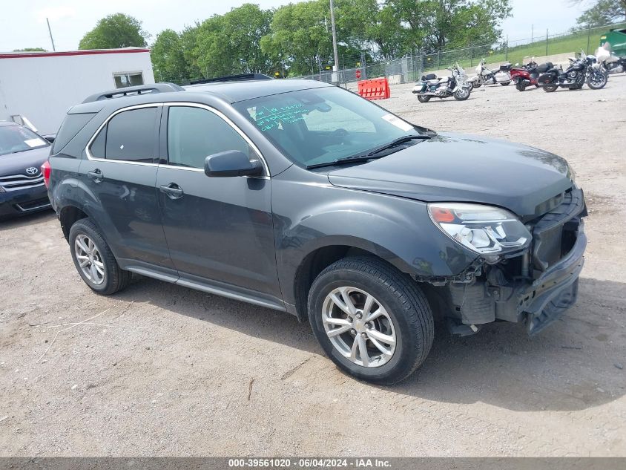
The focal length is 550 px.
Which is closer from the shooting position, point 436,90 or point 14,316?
point 14,316

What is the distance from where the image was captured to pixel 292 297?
12.2 feet

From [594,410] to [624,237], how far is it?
287 cm

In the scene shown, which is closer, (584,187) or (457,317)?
(457,317)

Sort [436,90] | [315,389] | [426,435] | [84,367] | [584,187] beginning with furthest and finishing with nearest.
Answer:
1. [436,90]
2. [584,187]
3. [84,367]
4. [315,389]
5. [426,435]

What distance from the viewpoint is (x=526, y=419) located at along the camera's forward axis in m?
2.99

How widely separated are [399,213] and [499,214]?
0.55 m

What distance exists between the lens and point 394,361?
3291 millimetres

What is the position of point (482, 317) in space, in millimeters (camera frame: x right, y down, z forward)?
(948, 460, 3087)

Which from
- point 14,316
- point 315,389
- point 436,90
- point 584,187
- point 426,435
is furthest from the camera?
point 436,90

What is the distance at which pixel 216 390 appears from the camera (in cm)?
364

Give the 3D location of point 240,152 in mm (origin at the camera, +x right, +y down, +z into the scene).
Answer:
(-478, -545, 3655)

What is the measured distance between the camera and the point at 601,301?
4.15 meters

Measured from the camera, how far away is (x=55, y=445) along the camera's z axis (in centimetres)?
327

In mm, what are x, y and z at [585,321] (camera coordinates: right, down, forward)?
(1919, 611, 3887)

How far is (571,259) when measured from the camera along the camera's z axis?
3.36 meters

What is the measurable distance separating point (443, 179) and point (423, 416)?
4.50 feet

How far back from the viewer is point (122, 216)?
4739 millimetres

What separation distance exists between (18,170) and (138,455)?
24.8 feet

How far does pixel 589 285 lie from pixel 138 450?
355 cm

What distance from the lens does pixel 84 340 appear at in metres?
4.60

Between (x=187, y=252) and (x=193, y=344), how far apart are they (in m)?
0.72

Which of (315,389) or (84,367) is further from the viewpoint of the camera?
(84,367)
